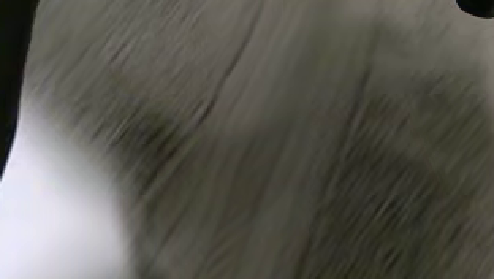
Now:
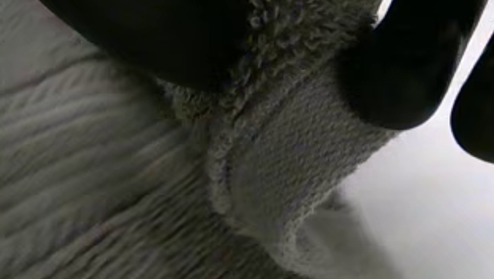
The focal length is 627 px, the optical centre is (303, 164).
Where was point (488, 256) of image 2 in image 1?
out of view
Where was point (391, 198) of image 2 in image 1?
out of view
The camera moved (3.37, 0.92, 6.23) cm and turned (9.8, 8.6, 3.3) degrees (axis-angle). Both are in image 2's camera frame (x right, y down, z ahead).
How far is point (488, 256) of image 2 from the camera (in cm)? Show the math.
In image 1: out of view, so can't triangulate
Depth by eye ~ 21.9 cm
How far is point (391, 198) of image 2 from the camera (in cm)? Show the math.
In image 1: out of view, so can't triangulate
Depth by eye ~ 22.2 cm
